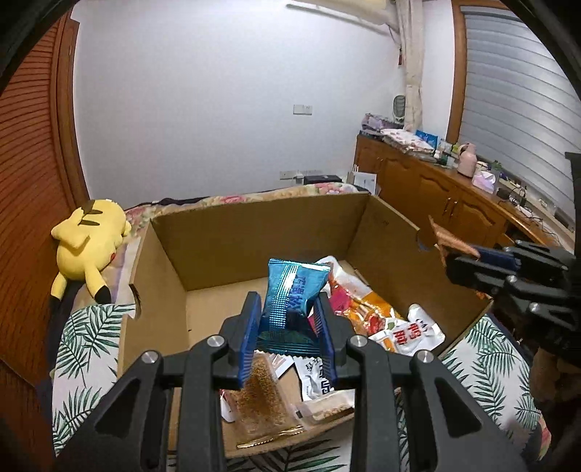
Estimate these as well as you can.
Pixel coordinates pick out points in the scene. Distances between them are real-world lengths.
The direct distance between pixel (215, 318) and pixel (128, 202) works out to 1.936 m.
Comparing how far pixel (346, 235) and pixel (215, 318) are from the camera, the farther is pixel (346, 235).
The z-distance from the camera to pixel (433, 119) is 1.408 m.
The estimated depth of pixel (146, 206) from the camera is 0.975 m.
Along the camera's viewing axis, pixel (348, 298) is 0.260 m out.
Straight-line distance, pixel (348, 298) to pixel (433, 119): 1.993 m.
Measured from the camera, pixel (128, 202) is 1.597 m away.
